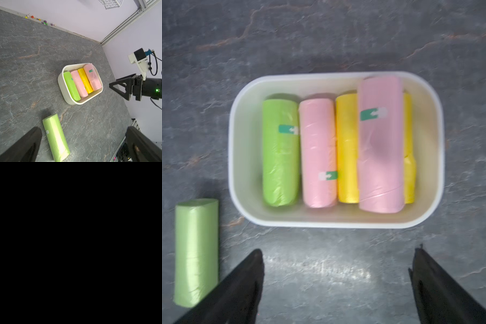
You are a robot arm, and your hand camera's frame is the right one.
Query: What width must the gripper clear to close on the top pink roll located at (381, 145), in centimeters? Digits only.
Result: 4.7
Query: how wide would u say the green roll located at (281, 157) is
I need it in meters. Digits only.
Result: 0.047
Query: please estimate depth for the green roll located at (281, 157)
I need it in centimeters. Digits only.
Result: 22.9
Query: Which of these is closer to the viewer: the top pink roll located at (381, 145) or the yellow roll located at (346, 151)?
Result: top pink roll
